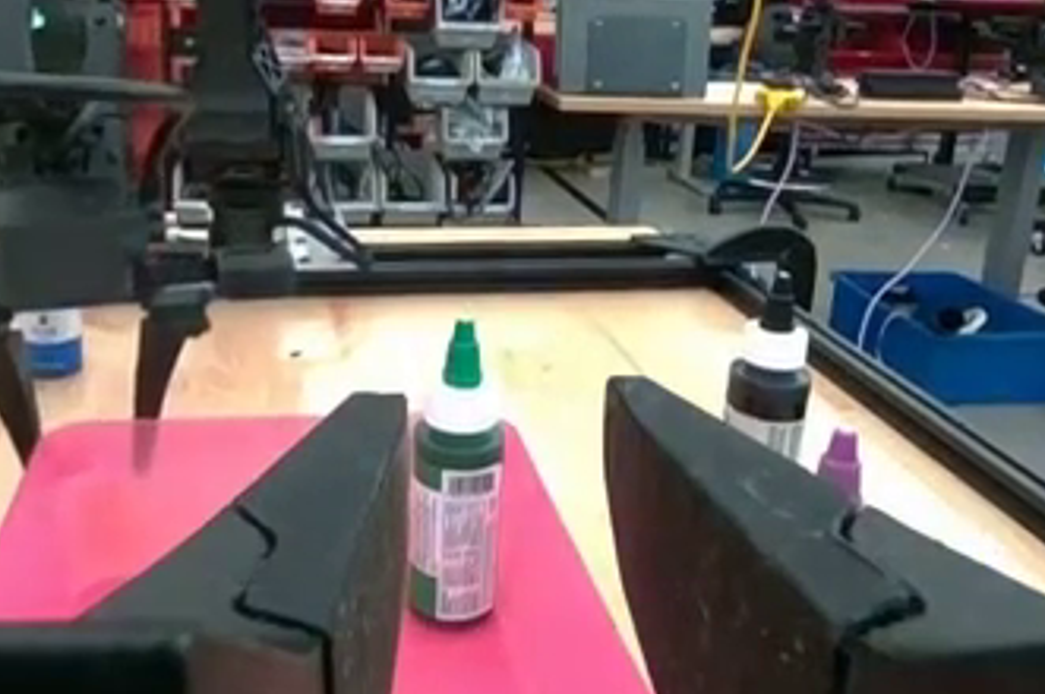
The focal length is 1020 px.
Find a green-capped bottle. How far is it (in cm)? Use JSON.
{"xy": [459, 487], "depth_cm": 37.4}
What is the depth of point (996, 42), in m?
3.356
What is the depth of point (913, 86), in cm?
256.5
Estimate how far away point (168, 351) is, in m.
0.425
